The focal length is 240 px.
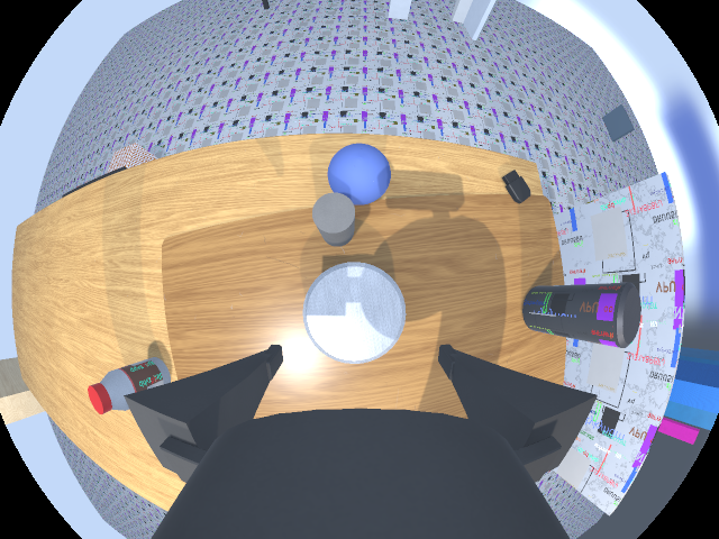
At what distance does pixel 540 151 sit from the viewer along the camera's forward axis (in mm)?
1125

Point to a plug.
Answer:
[517, 186]

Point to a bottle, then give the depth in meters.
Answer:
[127,384], 0.141 meters

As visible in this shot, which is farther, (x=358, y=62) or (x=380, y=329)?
(x=358, y=62)

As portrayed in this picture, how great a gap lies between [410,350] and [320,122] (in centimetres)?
122.2

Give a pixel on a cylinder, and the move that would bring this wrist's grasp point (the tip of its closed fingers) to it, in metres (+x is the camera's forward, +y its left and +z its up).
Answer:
(335, 218), offset (0.051, 0.018, 0.082)

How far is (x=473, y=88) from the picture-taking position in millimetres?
1141

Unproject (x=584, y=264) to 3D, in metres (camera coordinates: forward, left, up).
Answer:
(0.370, -0.501, 0.011)

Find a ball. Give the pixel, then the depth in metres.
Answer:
(360, 173), 0.178 metres

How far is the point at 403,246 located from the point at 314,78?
1455mm

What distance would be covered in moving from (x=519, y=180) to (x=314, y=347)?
0.978 ft

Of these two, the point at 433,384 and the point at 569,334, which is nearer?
the point at 569,334

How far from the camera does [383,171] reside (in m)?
0.185

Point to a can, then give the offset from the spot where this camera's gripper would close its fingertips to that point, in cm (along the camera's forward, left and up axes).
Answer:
(354,312), offset (6.9, 0.5, 1.1)

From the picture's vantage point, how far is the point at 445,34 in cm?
119.2

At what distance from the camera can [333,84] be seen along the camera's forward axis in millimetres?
1101

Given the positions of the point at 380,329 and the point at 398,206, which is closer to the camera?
the point at 380,329

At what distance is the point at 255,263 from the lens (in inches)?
8.81

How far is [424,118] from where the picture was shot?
1.100m

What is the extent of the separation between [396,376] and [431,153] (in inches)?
9.55

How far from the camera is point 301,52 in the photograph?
112.2cm

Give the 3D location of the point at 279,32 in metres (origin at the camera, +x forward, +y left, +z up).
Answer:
(1.142, 0.625, 1.850)
